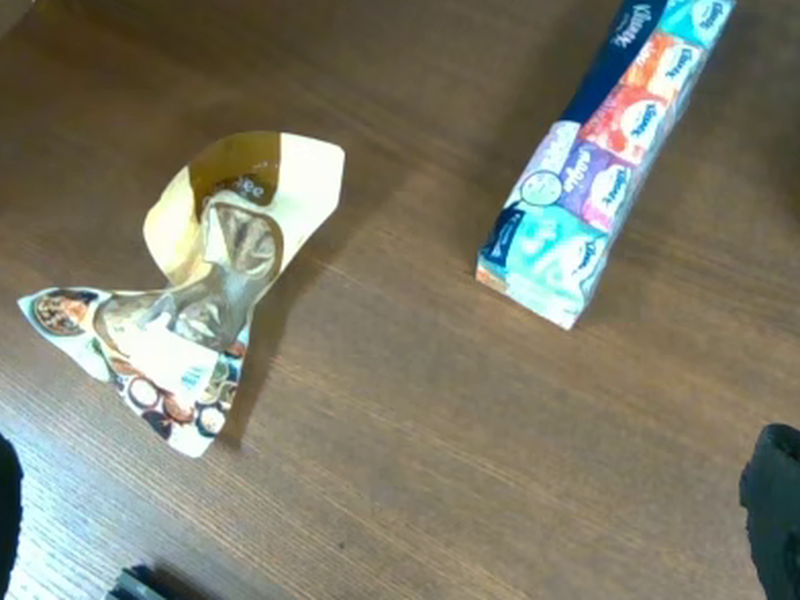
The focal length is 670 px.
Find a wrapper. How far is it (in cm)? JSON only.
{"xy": [156, 341], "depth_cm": 40.8}
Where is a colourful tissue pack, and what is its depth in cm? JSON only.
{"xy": [541, 262], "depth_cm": 40.0}
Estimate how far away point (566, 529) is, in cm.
39.7
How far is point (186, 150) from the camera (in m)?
0.511
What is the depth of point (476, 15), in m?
0.548
